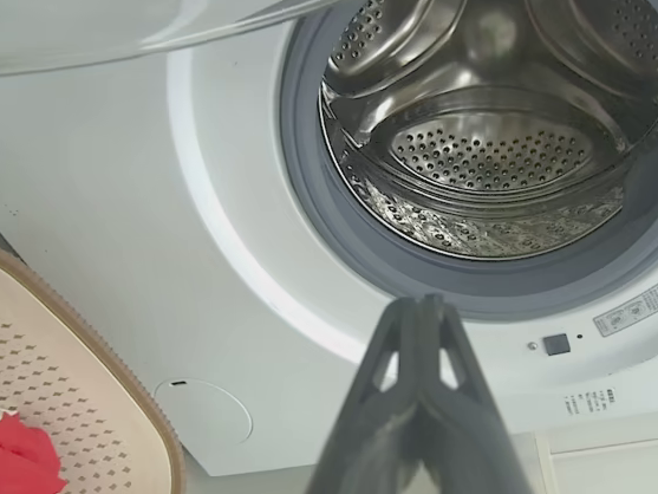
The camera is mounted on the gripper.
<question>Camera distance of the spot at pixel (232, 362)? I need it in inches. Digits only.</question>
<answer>24.1</answer>
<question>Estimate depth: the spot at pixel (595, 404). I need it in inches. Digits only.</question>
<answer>20.6</answer>
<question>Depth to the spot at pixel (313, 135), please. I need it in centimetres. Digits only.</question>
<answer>48.0</answer>
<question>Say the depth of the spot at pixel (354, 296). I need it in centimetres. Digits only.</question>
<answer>54.7</answer>
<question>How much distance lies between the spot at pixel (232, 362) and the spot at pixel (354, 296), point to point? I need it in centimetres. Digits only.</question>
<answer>15.5</answer>
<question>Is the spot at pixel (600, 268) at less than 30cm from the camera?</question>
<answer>nope</answer>
